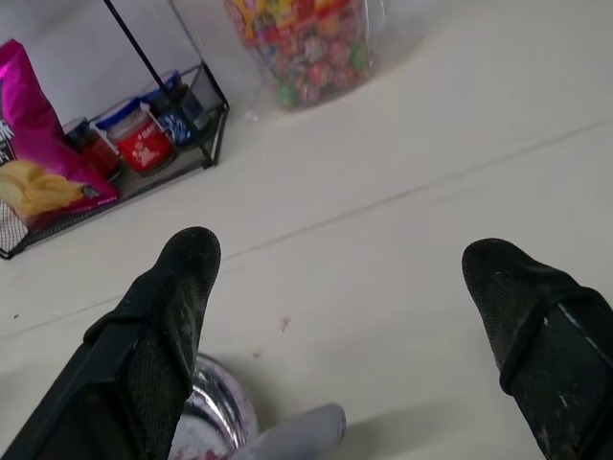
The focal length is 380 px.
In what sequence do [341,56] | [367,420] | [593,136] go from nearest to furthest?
[367,420], [593,136], [341,56]

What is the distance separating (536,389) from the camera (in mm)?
71

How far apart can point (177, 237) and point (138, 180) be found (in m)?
0.42

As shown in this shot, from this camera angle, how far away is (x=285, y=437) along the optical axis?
5.23 inches

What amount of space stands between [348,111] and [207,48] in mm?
243

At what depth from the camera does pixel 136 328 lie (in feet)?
0.21

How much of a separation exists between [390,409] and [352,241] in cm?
10.8

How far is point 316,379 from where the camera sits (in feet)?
0.56

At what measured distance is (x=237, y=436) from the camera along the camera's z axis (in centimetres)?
14.4

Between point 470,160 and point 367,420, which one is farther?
point 470,160

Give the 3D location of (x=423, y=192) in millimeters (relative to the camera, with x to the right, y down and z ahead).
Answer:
(79, -24, 242)

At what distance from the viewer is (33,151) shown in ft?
1.34

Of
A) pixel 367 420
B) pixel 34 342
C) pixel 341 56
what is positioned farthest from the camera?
pixel 341 56

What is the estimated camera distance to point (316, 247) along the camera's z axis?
24.5cm

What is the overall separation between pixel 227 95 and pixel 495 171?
1.358 feet

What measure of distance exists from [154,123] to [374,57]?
271 mm

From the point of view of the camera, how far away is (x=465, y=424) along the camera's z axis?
13.4 centimetres

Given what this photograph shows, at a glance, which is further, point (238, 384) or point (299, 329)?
point (299, 329)

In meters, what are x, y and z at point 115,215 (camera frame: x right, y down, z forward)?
(-0.214, -0.017, 0.434)

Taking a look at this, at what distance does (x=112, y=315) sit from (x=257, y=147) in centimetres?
35.8

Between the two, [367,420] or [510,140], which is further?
[510,140]

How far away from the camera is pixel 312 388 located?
0.550 ft

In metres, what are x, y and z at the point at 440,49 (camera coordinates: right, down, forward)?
(0.151, -0.196, 0.405)
